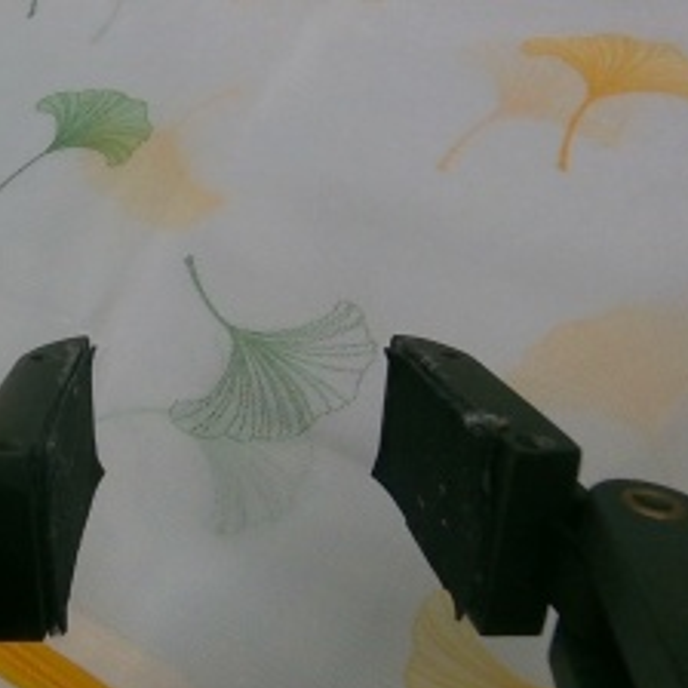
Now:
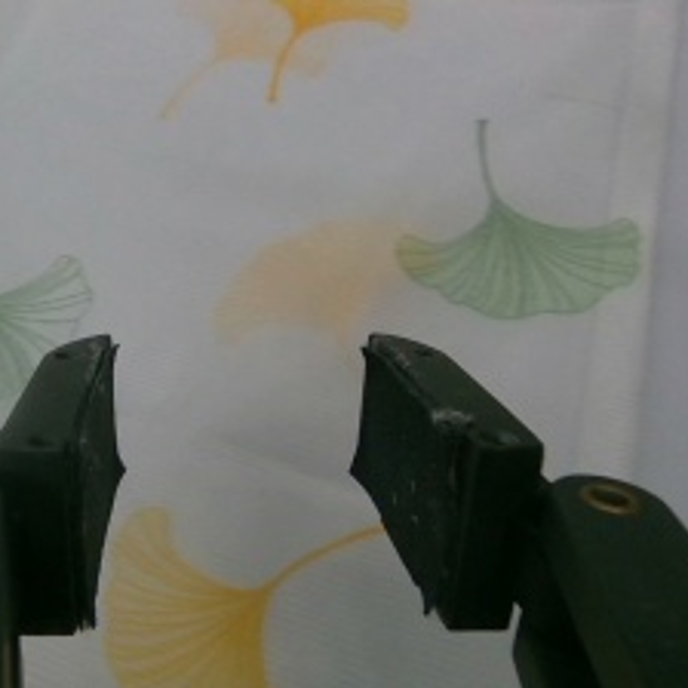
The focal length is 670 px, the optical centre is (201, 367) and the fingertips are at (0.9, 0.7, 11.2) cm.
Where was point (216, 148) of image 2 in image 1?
[502, 211]
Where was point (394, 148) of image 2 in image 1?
out of view
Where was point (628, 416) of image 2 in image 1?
out of view
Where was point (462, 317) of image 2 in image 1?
out of view
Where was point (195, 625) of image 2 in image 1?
out of view
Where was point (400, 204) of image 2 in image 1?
out of view
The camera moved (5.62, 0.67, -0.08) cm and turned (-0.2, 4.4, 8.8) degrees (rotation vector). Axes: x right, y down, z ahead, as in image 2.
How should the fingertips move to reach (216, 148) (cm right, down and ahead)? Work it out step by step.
Match in image 1: (502, 211)
Lens distortion: small
Corrected for the turn = (502, 211) rotated by (0.2, -4.4, -8.8) degrees = (416, 174)
Disparity in x = 416 - 216 = 200 px
Pixels from centre = 416 - 201 = 215 px
Depth = (focal length * move right - pixels from centre * move ahead) / disparity = (670 * 5.62 - 215 * (-0.08)) / 200 = (3765.4 - (-17.2)) / 200 = 3782.6 / 200 = 18.9 cm
Right of the camera = (x - centre x) * depth / focal length = (216 - 201) * 18.9 / 670 = 0.4 cm
Down from the camera = (y - centre y) * depth / focal length = (148 - 367) * 18.9 / 670 = -6.2 cm
From the fingertips = (right, down, depth) - fingertips = (0.4, -6.2, 18.9) - (0.9, 0.7, 11.2) = (-0.5, -6.9, 7.7) cm
If I closed now, would that point be between the fingertips? no
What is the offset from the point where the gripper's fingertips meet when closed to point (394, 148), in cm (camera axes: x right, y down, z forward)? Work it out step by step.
Match in image 1: out of view, so can't triangulate
Estimated depth: about 17.4 cm
Right of the camera = (x - centre x) * depth / focal length = (394 - 201) * 17.4 / 670 = 5.0 cm
Down from the camera = (y - centre y) * depth / focal length = (148 - 367) * 17.4 / 670 = -5.7 cm
From the fingertips = (right, down, depth) - fingertips = (5.0, -5.7, 17.4) - (0.9, 0.7, 11.2) = (4.1, -6.4, 6.2) cm
If I closed now, would that point be between the fingertips? no
